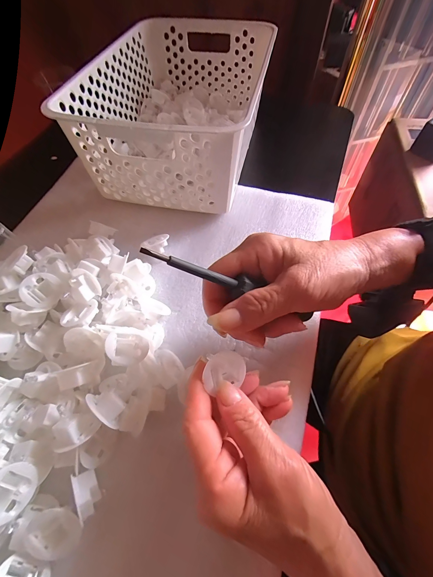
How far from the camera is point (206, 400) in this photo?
0.177 metres

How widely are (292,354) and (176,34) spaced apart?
51.1 centimetres

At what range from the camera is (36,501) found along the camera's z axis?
19.3 centimetres

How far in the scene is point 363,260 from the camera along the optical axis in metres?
0.186

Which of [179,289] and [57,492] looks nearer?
[57,492]

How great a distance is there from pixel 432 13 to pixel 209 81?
0.589 m

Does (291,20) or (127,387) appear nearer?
(127,387)

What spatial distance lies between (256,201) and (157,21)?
0.332 m

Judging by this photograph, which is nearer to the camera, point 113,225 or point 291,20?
point 113,225

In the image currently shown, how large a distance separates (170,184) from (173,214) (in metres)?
0.046

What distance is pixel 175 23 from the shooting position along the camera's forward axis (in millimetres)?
413

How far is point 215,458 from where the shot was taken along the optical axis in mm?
154

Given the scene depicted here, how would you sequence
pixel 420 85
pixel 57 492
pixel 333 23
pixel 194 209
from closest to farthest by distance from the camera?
pixel 57 492
pixel 194 209
pixel 420 85
pixel 333 23

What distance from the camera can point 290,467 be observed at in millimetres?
146

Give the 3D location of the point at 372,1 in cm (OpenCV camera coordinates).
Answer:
(34.8, -64.1, 60.0)

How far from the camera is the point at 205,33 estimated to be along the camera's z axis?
417mm

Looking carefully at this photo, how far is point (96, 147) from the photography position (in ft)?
0.919

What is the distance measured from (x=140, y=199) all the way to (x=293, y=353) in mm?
253

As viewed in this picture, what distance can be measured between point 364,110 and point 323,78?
14.7cm

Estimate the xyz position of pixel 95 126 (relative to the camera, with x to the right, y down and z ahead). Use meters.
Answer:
(-0.111, -0.149, 0.247)

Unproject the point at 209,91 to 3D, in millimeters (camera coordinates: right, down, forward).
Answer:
(-13, -347, 472)

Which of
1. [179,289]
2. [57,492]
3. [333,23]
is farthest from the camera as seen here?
[333,23]

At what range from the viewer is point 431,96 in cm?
65.3
